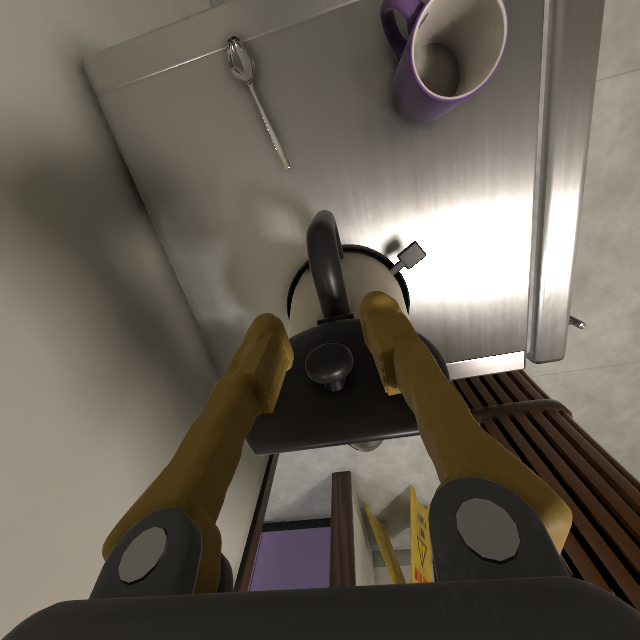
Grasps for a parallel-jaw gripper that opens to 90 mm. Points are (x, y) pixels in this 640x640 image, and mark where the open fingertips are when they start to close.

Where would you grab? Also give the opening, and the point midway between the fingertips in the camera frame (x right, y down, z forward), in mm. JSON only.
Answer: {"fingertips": [[247, 103], [267, 92]], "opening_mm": 27, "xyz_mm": [-75, -264, 336]}

